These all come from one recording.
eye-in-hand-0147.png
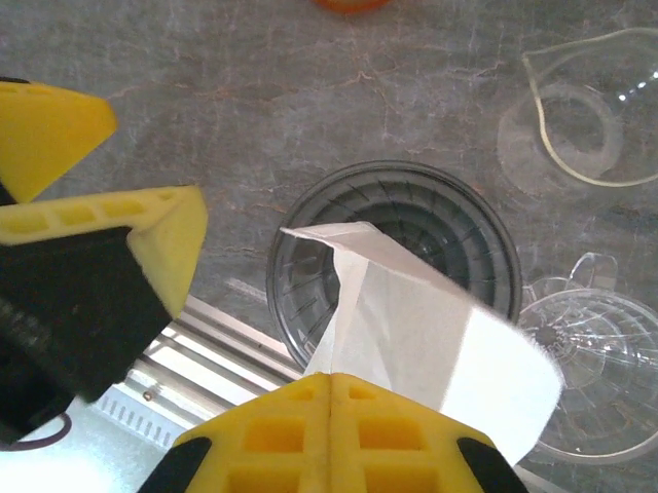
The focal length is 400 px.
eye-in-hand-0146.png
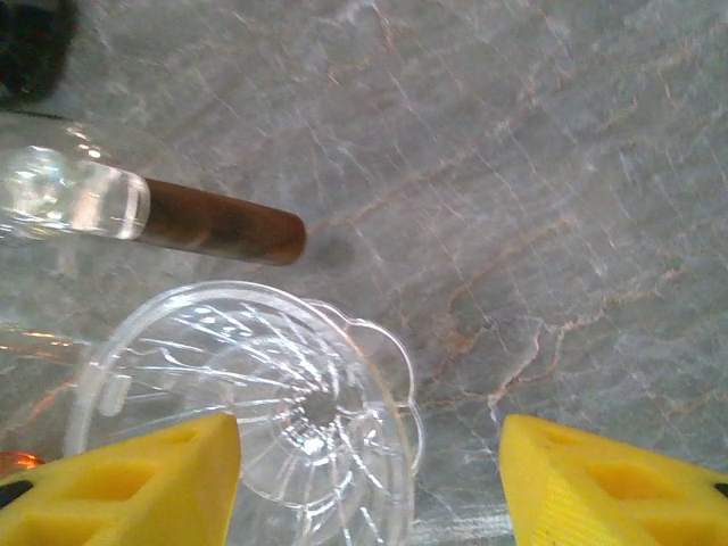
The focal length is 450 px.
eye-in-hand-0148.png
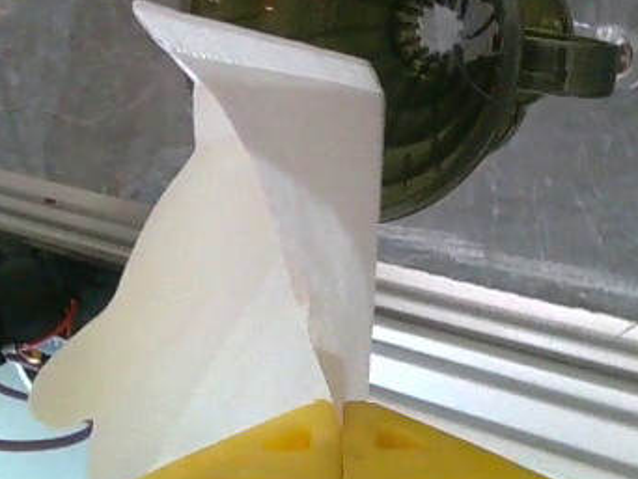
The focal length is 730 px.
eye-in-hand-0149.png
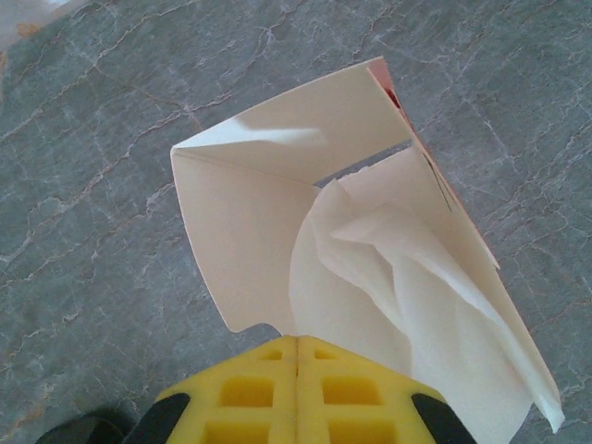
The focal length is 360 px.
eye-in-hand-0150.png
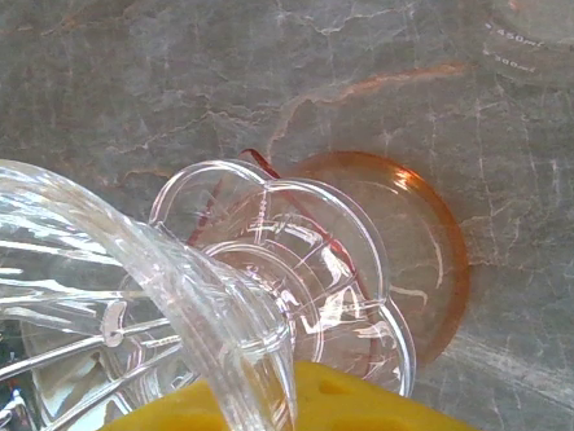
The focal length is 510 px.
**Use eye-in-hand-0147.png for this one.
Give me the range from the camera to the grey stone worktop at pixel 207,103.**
about 36.2 cm

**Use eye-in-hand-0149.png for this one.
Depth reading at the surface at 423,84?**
about 19.9 cm

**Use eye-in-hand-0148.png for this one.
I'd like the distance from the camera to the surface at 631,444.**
about 37.8 cm

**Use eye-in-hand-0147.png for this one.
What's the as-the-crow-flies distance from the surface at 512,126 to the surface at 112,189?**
about 36.7 cm

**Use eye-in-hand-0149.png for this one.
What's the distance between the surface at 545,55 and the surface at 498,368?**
about 16.1 cm

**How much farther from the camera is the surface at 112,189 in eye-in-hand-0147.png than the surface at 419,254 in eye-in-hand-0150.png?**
16.9 cm

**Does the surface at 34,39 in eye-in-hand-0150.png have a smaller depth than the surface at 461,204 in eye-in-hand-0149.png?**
no

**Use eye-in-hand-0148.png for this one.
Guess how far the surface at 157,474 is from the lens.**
about 7.5 cm

